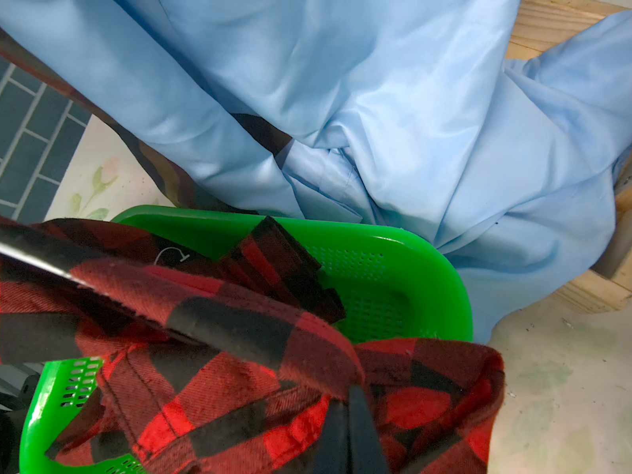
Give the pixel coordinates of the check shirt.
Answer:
[226, 324]

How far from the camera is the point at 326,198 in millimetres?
257

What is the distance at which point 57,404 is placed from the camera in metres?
0.255

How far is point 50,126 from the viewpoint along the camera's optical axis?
1.780ft

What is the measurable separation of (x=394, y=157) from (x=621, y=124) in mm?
195

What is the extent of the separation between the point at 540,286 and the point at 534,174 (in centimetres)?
8.7

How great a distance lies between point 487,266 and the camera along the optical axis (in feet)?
0.712

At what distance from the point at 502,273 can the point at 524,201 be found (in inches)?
2.39

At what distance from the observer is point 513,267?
8.04 inches

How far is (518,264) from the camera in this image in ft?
0.663

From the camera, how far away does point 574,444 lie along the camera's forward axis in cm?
19.7

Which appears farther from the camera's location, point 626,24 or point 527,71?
point 527,71

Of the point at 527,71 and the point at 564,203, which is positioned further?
the point at 527,71

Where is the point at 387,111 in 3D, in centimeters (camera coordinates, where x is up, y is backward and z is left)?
(9.6, -21.5, -6.0)

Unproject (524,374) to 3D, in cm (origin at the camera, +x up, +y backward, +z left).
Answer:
(-11.6, -22.0, -18.9)

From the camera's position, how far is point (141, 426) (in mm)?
131

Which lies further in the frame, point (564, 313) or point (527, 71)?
point (527, 71)

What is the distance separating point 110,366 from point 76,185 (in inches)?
20.21
